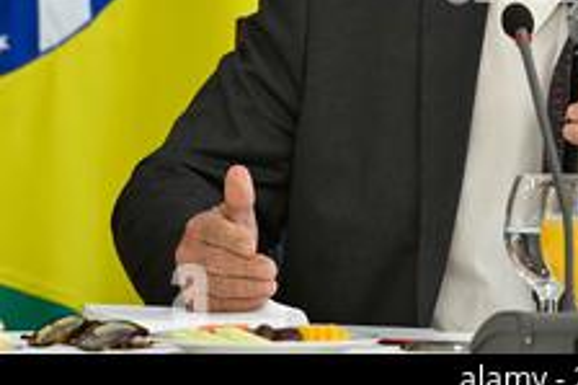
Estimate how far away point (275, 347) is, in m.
4.035
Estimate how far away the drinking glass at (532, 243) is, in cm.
431.6
